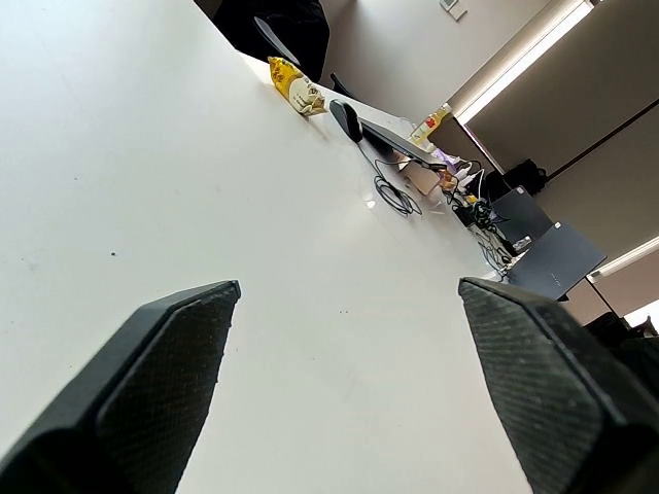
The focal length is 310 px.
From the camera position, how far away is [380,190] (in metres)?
0.57

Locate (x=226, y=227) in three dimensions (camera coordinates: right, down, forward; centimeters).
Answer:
(-8.4, -2.9, 22.8)

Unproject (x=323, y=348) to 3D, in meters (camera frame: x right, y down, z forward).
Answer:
(-0.012, 0.059, 0.228)

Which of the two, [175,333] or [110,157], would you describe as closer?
[175,333]

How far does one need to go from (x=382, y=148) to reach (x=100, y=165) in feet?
2.38

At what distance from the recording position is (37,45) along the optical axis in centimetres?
20.0

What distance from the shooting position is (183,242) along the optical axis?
194 mm

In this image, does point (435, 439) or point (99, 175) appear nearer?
point (99, 175)

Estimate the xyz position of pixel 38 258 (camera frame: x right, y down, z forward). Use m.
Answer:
(-0.131, -0.004, 0.135)

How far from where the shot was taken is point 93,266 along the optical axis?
5.87 inches

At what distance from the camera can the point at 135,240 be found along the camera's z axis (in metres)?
0.17

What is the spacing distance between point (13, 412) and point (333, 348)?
0.553 feet

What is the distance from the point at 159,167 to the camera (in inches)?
8.47

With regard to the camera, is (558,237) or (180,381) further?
(558,237)

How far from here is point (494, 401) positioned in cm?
8.1

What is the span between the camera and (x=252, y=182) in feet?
0.94

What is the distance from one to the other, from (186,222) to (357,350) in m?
0.16

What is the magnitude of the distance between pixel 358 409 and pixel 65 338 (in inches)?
6.64

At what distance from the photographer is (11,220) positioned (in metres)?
0.14

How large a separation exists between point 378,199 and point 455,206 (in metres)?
0.62

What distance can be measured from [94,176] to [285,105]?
356mm

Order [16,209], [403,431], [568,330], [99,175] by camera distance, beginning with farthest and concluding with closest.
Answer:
1. [403,431]
2. [99,175]
3. [16,209]
4. [568,330]

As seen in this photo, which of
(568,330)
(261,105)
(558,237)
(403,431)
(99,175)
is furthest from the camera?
(558,237)
